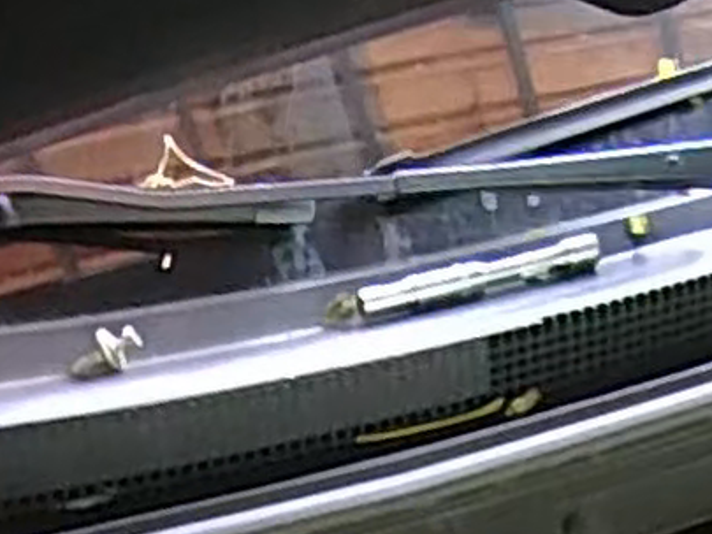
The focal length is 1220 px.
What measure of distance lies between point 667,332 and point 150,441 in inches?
9.98

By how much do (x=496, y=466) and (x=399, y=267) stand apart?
0.116 m

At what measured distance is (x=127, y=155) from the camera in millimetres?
601

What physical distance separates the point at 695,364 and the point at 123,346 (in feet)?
0.899

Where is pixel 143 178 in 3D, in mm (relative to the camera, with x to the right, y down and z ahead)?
(-106, -44, 604)

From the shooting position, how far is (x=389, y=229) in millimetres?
619

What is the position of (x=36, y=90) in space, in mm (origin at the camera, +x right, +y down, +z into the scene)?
(-164, -90, 618)

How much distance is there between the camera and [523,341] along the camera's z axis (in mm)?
574

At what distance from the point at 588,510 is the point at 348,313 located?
148mm

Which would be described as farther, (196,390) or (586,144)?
(586,144)

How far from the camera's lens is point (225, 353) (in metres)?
0.569

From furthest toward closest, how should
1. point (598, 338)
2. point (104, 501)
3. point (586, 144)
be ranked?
point (586, 144) > point (598, 338) > point (104, 501)

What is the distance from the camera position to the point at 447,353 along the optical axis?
560 mm

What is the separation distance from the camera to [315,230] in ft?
2.004

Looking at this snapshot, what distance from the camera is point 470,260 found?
606mm

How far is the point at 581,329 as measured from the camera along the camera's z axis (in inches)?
23.00

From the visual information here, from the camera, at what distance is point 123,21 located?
65.4cm

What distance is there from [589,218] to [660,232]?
37mm

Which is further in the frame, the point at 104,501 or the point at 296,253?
the point at 296,253

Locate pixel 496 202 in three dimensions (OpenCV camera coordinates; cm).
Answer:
(7.2, -3.3, 63.4)

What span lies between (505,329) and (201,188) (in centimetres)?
16.6

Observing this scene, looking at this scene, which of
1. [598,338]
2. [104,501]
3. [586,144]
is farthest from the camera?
[586,144]

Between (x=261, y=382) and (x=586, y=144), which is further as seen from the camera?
(x=586, y=144)
